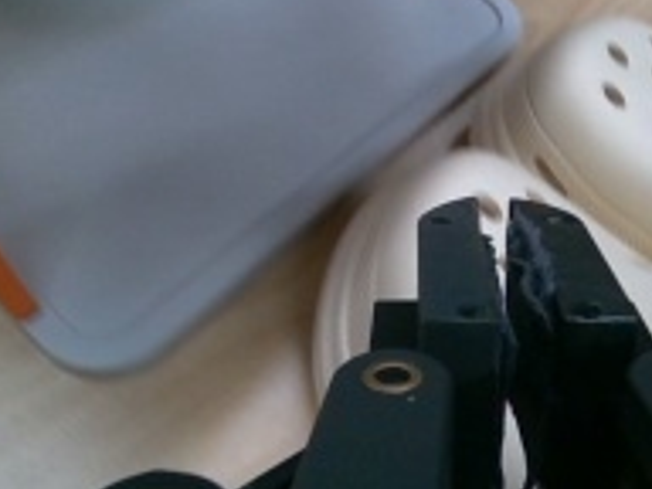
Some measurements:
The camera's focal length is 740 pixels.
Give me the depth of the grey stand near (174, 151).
10.7 inches.
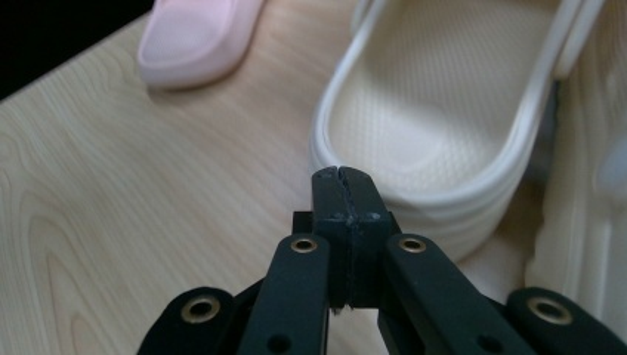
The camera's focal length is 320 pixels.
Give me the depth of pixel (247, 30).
10.5 inches.
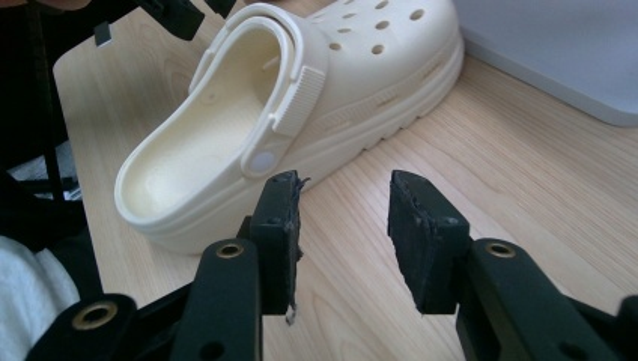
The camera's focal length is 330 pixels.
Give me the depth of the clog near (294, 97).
6.5 inches.
